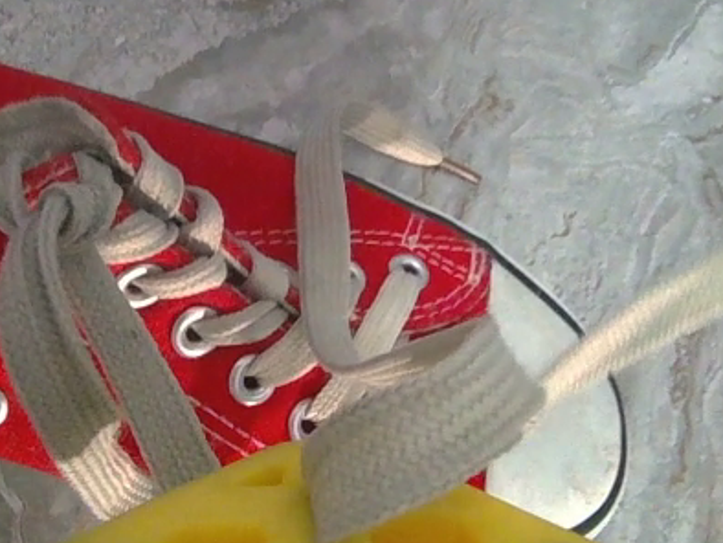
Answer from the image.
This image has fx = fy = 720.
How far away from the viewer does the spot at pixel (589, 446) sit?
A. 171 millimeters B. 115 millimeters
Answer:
A. 171 millimeters
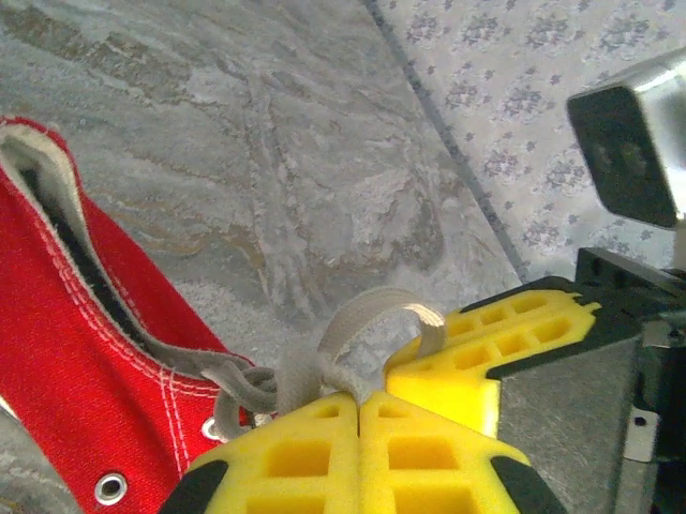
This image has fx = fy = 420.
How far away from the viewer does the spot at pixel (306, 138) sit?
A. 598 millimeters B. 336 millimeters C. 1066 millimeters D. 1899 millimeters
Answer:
B. 336 millimeters
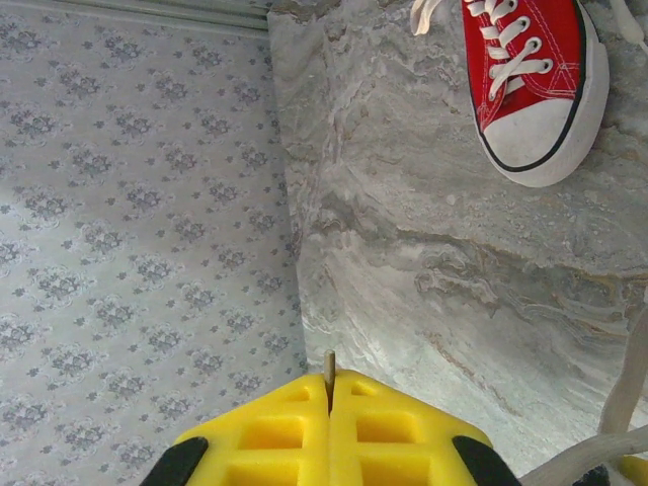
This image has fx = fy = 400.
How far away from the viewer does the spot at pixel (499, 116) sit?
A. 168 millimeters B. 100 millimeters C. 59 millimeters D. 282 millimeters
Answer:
D. 282 millimeters
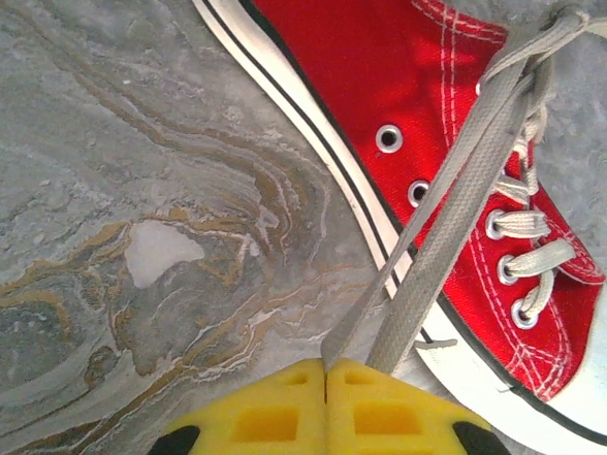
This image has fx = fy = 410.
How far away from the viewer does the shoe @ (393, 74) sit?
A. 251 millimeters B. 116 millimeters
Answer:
B. 116 millimeters
